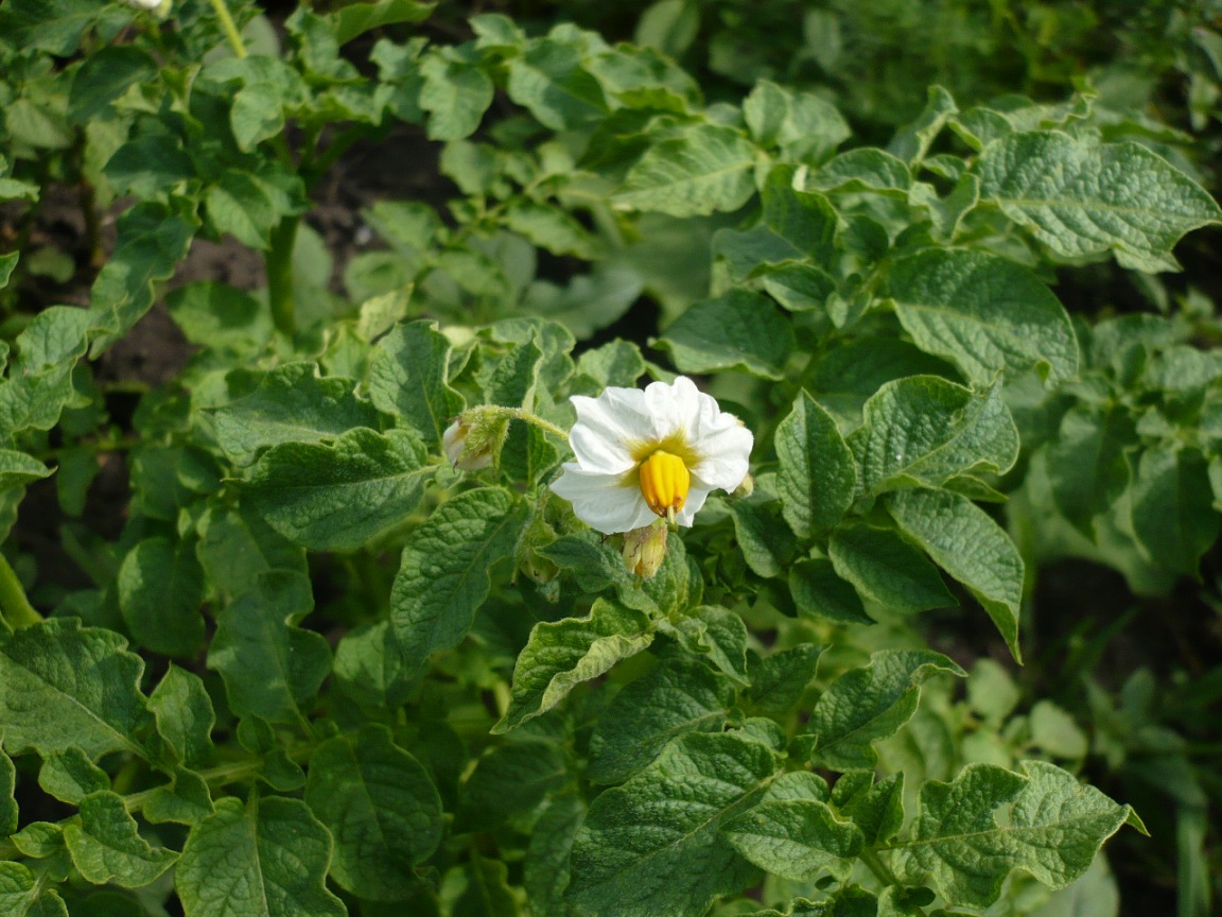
Measured from the camera, the spot at pixel (693, 35) is 559 mm away.
Comparing the flower petal near (603, 500) and the plant stem near (282, 275), the more distant object is the plant stem.
Checking the drooping leaf near (982, 314) against the white flower near (649, 456), the farther from the camera turns out to be the drooping leaf.
The photo places the small green leaflet near (451, 570) at a depth of 298 mm.
